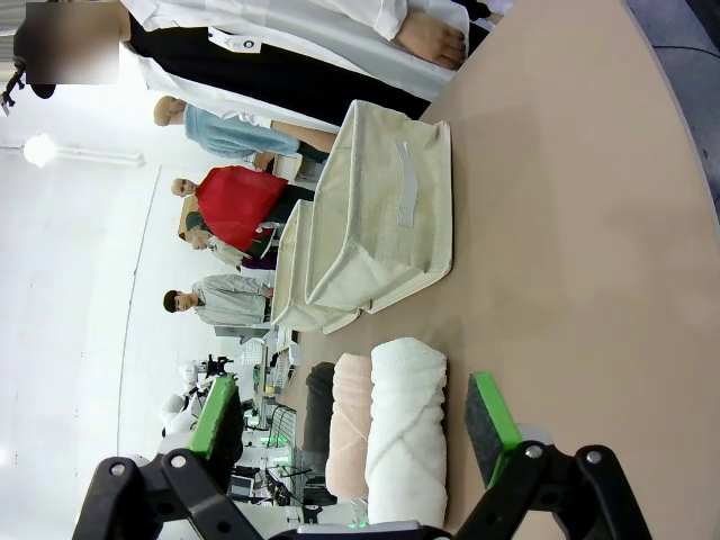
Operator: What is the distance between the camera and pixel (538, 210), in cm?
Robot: 33.9 centimetres
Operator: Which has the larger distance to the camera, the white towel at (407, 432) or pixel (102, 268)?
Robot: pixel (102, 268)
